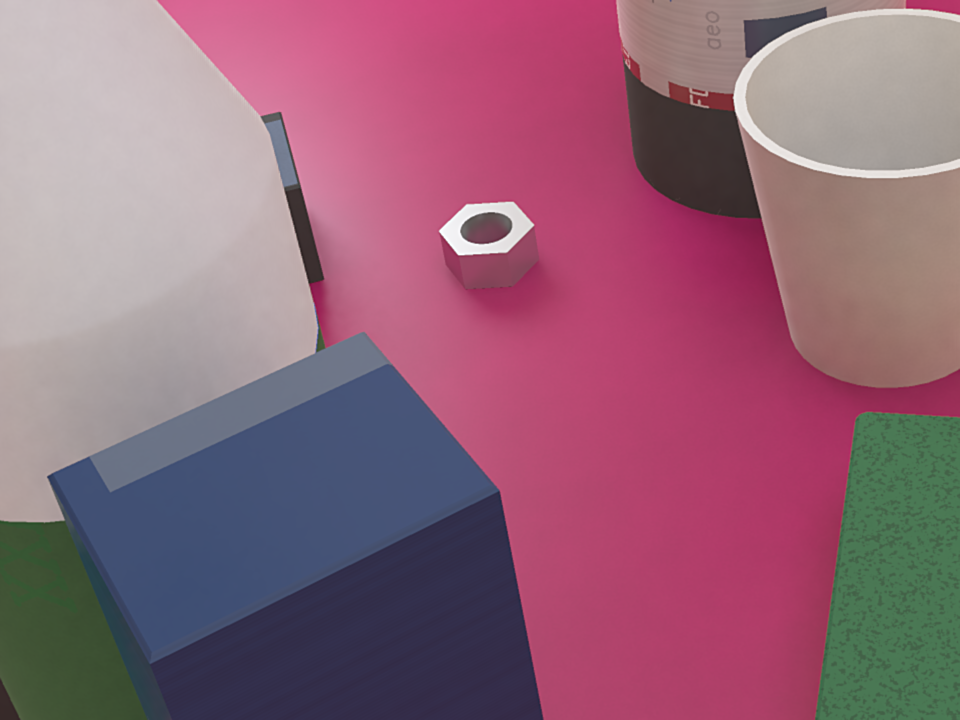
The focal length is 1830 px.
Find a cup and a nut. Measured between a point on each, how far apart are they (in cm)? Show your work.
Cup: at (854, 225), depth ≈ 45.9 cm
Nut: at (489, 245), depth ≈ 55.6 cm
Gap across the image ≈ 9.1 cm
Depth gap = 55.6 - 45.9 = 9.7 cm
Straight-line distance = √(gap across the image² + depth gap²) = √(9.1² + 9.7²) = 13.3 cm
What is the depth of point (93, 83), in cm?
26.2
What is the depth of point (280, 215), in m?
0.294
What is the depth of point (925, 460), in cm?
43.2
